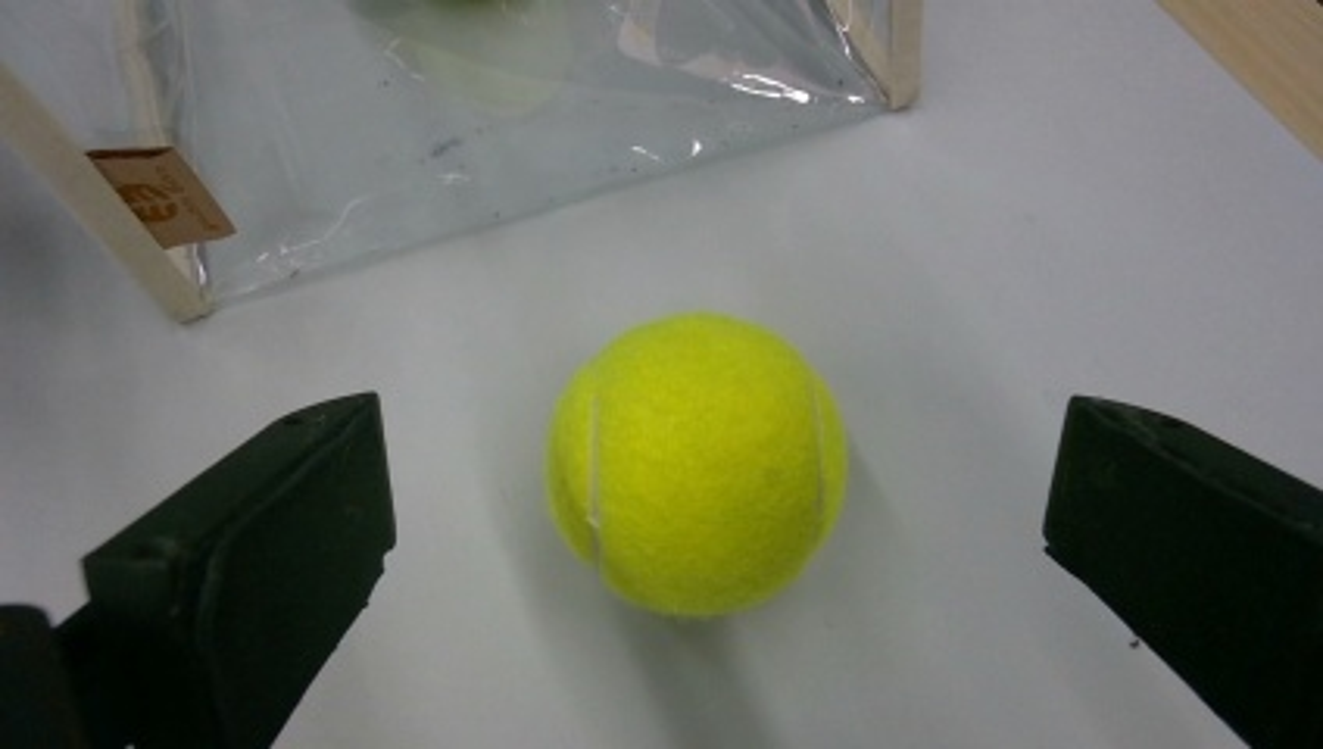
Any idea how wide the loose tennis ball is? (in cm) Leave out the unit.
6.0
